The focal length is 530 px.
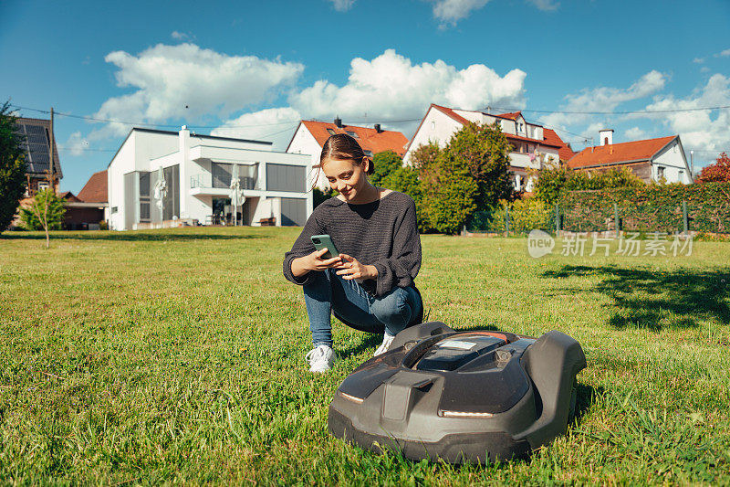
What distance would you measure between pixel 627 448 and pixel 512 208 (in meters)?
24.7

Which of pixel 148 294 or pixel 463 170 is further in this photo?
pixel 463 170

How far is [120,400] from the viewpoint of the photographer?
2.75 m

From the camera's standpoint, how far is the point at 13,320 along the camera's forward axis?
5.03 m

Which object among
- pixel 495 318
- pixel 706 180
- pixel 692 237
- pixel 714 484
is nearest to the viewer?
pixel 714 484

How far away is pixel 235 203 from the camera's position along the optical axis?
1411 inches

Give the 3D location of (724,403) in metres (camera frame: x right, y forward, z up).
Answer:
(1.72, 2.53, -0.77)

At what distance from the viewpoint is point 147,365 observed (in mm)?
3457

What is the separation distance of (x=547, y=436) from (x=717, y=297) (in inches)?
210

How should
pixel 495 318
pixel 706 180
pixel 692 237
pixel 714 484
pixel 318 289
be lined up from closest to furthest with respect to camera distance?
1. pixel 714 484
2. pixel 318 289
3. pixel 495 318
4. pixel 692 237
5. pixel 706 180

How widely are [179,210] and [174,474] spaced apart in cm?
4310

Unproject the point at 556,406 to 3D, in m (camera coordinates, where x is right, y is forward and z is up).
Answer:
(0.73, 2.03, -0.62)

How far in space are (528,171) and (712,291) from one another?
22.7 metres

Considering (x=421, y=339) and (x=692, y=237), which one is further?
(x=692, y=237)

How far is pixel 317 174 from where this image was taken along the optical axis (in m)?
3.17

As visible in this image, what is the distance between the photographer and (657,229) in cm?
2164

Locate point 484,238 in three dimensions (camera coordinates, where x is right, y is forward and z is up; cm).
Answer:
(493, 2166, 22)

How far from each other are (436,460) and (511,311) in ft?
12.4

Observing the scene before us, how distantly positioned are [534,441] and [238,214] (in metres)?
43.1

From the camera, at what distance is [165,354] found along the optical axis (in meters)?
3.73

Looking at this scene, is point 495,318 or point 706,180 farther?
point 706,180

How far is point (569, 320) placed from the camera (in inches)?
196

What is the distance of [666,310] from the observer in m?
5.38
